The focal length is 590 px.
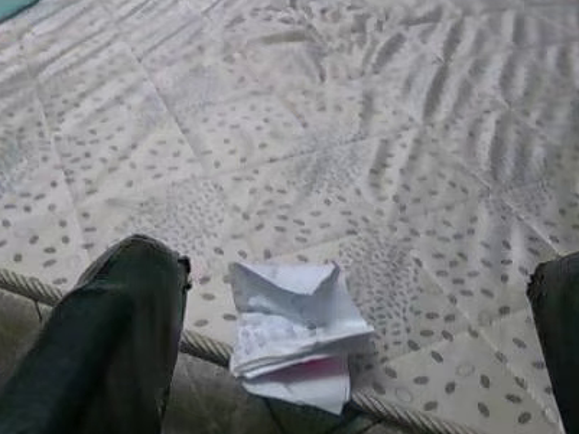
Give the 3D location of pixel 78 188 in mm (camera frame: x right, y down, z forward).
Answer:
(-152, -20, 433)

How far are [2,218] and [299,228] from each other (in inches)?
7.97

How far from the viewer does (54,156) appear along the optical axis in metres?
0.46

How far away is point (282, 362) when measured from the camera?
0.979 ft

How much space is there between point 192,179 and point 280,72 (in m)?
0.18

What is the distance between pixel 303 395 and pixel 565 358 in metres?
0.22

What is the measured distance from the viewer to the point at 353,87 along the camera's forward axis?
55.0cm

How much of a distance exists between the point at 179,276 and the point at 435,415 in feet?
0.80

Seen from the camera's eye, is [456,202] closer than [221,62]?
Yes

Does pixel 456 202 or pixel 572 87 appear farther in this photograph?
pixel 572 87

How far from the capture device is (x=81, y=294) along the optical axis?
0.07 m

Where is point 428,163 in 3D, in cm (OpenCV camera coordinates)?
(11.0, -4.2, 46.3)

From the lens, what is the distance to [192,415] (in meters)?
0.33

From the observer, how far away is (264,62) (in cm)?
58.3

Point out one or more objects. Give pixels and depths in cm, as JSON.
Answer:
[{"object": "crumpled paper", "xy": [292, 330], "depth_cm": 32.0}]

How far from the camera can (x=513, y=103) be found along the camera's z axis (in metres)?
0.54

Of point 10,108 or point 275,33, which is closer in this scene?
point 10,108

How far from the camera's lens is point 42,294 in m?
0.36
